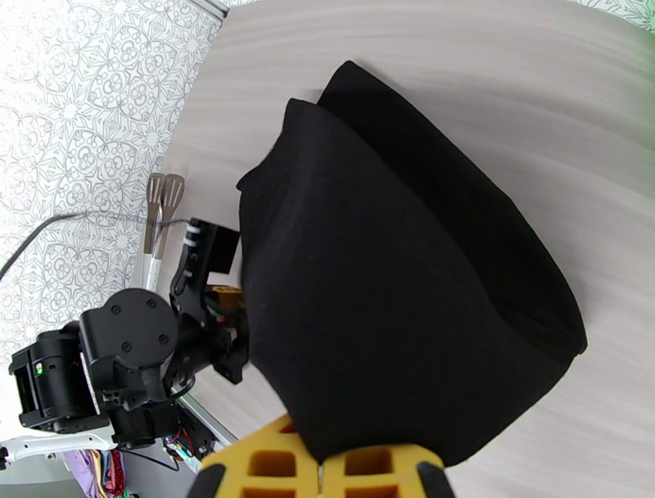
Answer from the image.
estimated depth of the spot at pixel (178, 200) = 21.3 inches
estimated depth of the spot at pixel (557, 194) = 10.2 inches
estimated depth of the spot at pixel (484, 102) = 11.8 inches
